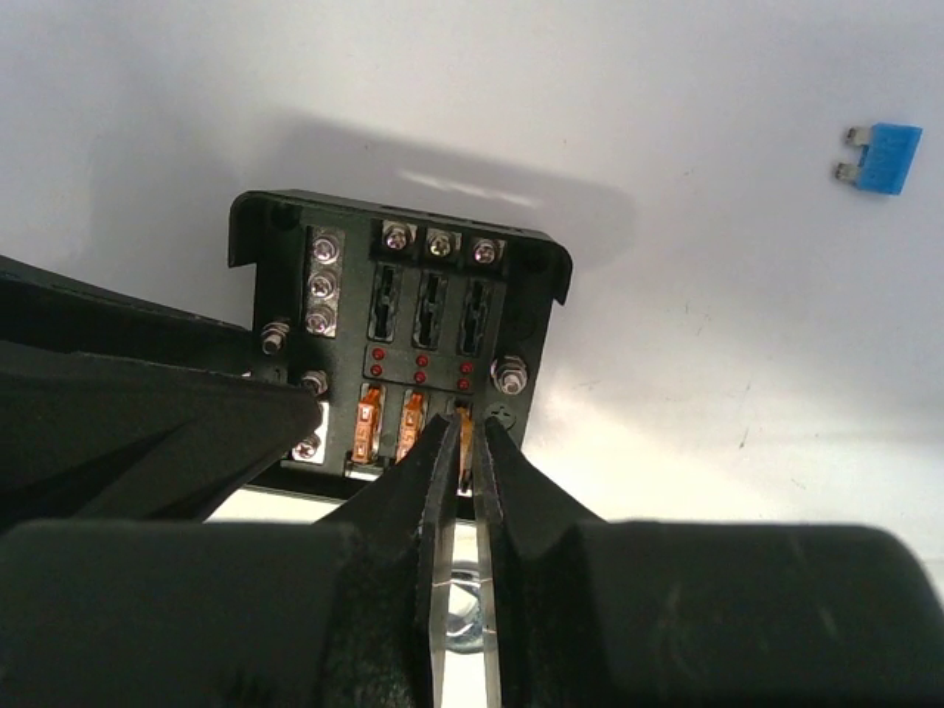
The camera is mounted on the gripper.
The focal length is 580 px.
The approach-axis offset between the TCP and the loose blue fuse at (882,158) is 6.7 centimetres.
